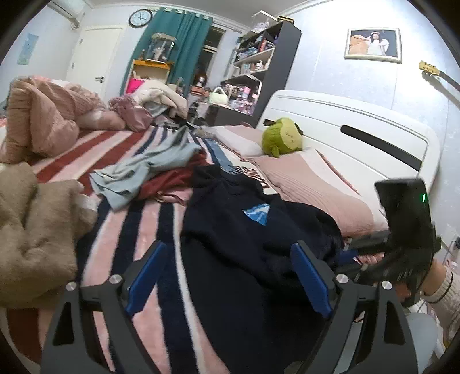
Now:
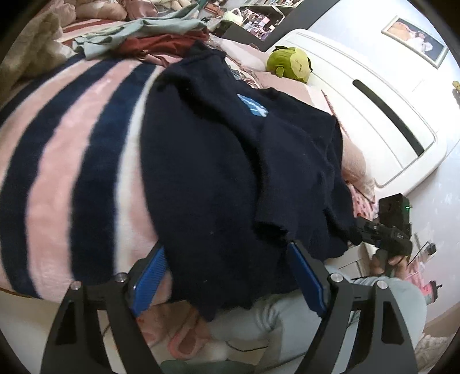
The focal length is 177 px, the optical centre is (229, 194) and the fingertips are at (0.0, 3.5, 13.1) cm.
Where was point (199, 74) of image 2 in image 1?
[211, 216]
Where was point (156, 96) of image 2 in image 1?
[187, 251]
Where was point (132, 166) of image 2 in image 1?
[194, 318]
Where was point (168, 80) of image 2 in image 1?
[190, 235]
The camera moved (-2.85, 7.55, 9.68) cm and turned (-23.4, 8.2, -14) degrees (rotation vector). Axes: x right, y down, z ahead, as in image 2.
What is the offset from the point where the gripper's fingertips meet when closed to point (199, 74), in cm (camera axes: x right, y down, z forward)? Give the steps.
Match in image 1: (211, 216)
Lens distortion: too large to triangulate
Depth ~ 22.1 cm
Right of the camera ~ -4.6 cm
Down from the camera ~ -18.4 cm
Offset = (right, down, depth) - fingertips = (-4.6, -18.4, 22.1) - (0.0, 3.5, 13.1) = (-4.6, -21.9, 9.0) cm
Between the fingers? no
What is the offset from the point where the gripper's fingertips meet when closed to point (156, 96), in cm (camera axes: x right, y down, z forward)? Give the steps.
Match in image 1: (187, 251)
Lens distortion: too large to triangulate
Depth ~ 17.0 cm
Right of the camera ~ -8.5 cm
Down from the camera ~ -11.4 cm
Offset = (right, down, depth) - fingertips = (-8.5, -11.4, 17.0) - (0.0, 3.5, 13.1) = (-8.5, -14.9, 3.9) cm
Between the fingers? no
